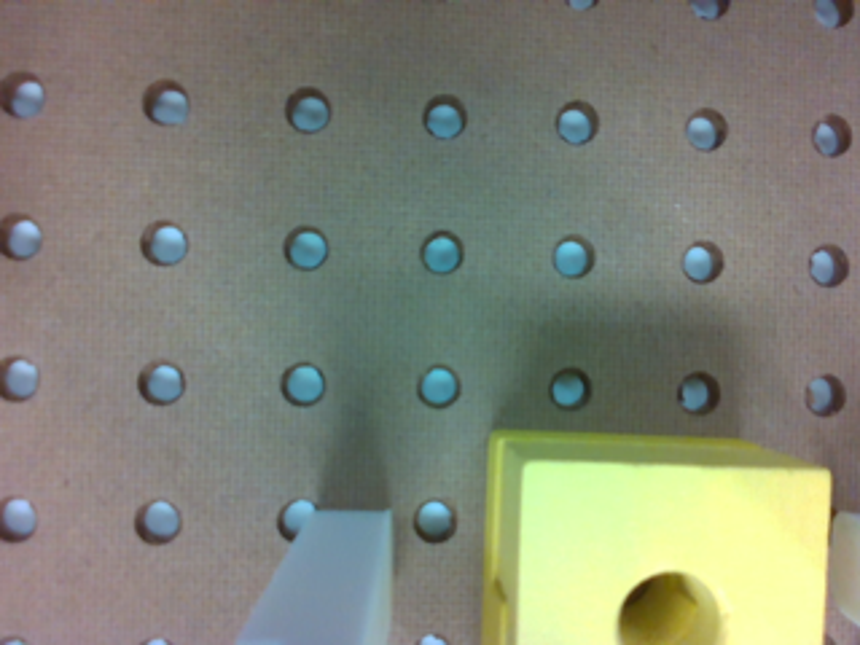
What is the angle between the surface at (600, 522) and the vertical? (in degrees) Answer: 88
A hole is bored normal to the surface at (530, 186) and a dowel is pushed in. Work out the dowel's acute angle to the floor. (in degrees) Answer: 90
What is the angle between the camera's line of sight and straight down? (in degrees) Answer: 5
